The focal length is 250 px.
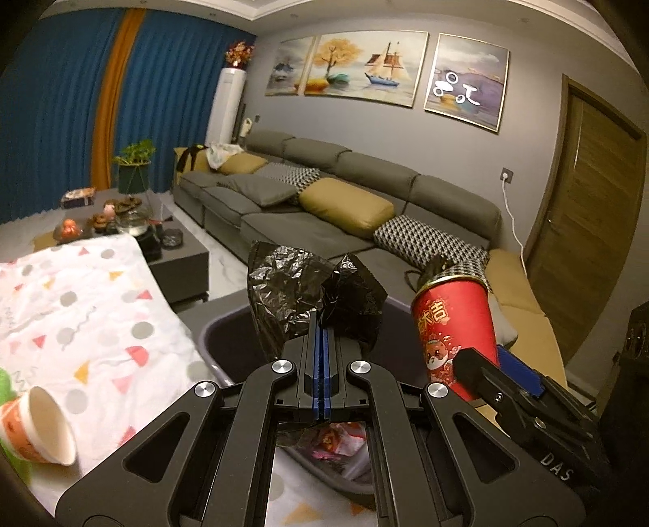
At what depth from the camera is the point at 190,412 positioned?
0.174 ft

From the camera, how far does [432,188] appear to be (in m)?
1.463

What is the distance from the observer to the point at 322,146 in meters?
1.956

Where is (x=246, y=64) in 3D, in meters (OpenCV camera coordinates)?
(-0.983, -2.552, 2.389)

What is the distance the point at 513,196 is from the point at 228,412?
185.6 cm

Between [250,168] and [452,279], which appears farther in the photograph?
[250,168]

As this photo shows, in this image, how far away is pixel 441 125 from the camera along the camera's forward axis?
1.463 meters

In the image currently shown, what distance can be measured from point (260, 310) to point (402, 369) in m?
0.269

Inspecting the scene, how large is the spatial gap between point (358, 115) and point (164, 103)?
2262 millimetres

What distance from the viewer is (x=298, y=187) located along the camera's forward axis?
1.758 m

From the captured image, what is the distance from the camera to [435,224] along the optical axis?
1.485 m

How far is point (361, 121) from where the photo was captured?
1.849 m

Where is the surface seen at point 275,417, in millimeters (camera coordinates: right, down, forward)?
(-15, 50, 66)

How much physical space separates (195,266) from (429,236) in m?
1.150

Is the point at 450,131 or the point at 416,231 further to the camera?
the point at 450,131

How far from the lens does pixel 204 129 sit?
2.657m

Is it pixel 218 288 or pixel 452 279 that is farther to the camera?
pixel 218 288

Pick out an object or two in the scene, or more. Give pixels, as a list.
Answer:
- patterned tablecloth [81,308]
